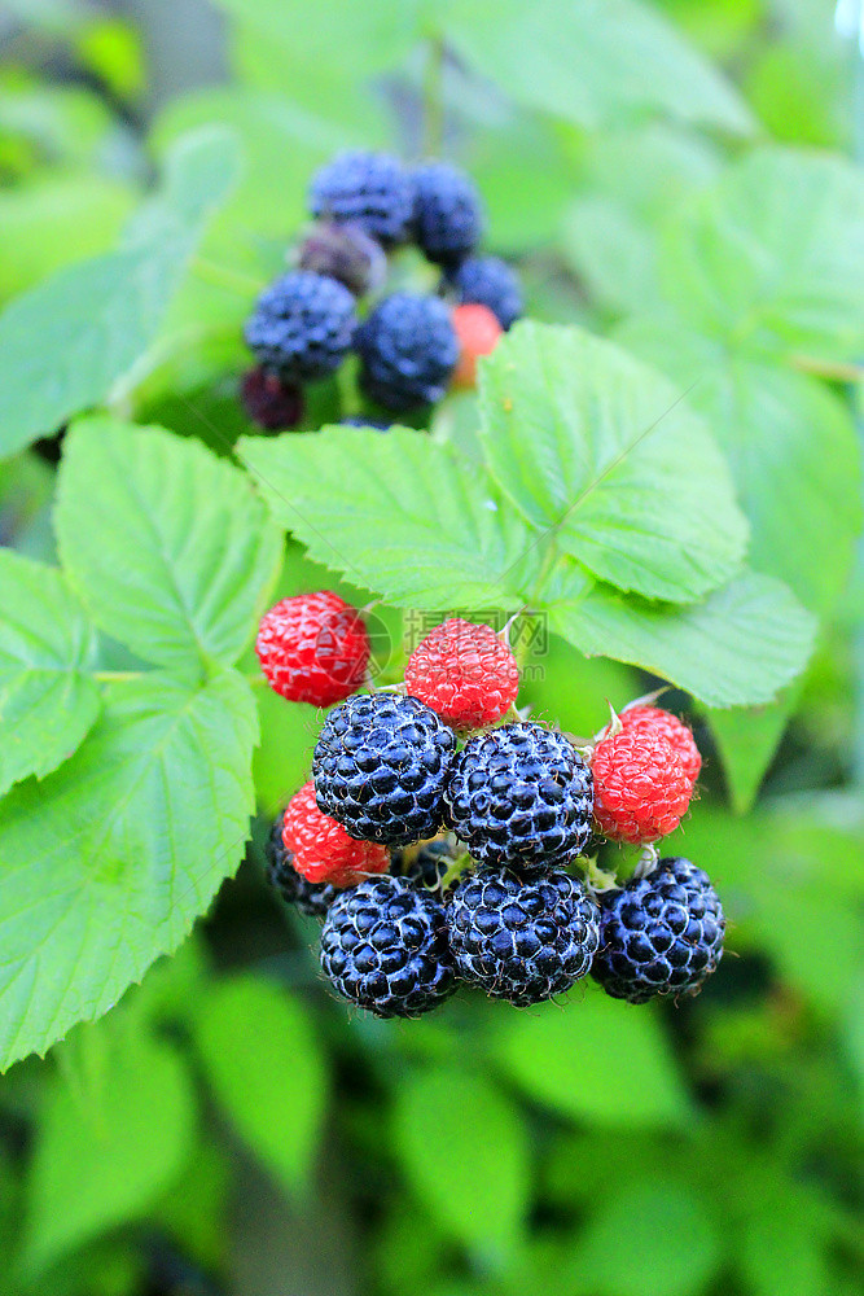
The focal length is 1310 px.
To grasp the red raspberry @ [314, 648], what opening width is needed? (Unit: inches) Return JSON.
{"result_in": 0.4}
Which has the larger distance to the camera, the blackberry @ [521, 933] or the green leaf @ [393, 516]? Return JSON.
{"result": "green leaf"}
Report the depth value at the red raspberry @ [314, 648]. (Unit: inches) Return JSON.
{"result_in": 5.0}
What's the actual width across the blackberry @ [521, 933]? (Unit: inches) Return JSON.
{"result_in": 0.5}
